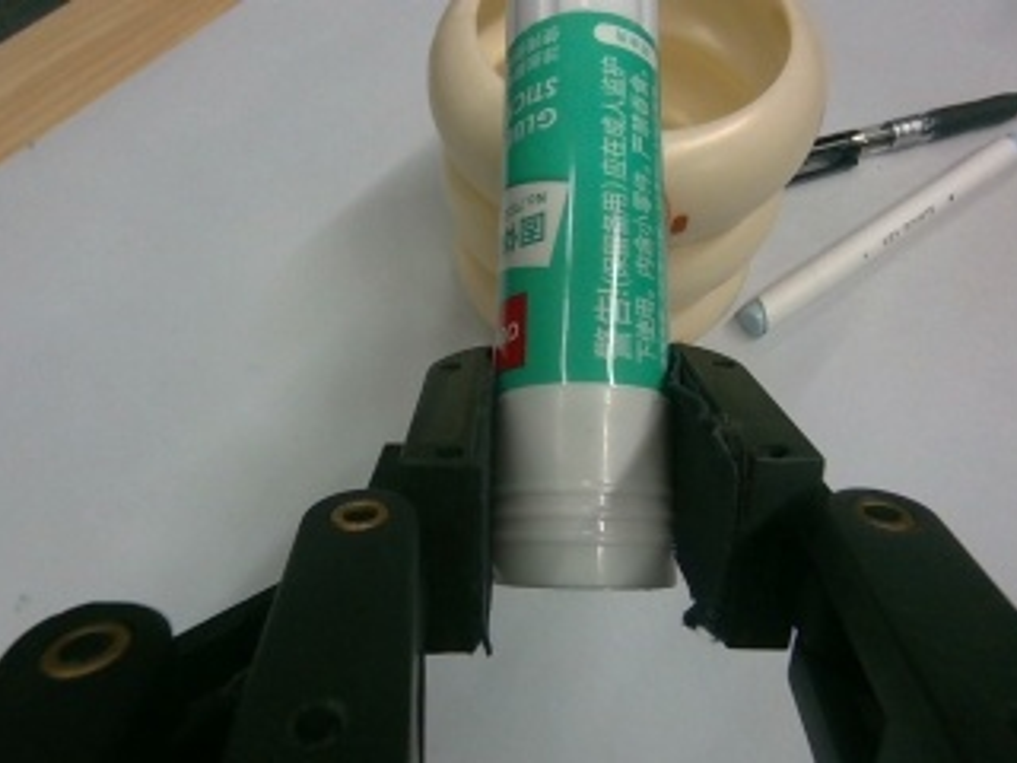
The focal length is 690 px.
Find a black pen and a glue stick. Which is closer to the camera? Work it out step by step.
Black pen: at (910, 131), depth: about 27.5 cm
Glue stick: at (583, 341), depth: about 9.5 cm
Compare the depths: 9.5 < 27.5
Closer: glue stick
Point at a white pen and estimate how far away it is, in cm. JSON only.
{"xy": [920, 208], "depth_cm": 25.3}
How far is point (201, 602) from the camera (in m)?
0.204
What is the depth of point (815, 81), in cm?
16.6
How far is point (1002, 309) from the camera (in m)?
0.246
